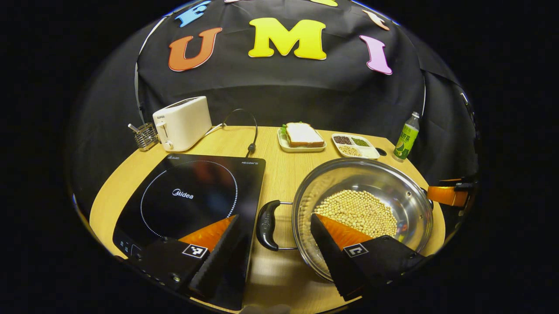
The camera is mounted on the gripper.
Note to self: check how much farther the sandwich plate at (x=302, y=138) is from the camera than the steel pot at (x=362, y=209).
7.4 inches
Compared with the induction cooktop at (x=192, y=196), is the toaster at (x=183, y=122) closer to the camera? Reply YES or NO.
NO
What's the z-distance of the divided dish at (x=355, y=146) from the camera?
15.9 inches
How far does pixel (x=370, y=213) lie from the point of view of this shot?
8.1 inches
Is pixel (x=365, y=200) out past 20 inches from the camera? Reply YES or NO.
NO
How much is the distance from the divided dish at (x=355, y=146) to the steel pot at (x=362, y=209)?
10.4 inches
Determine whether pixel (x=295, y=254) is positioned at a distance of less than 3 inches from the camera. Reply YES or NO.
NO
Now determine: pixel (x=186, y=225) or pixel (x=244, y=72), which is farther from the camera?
pixel (x=244, y=72)
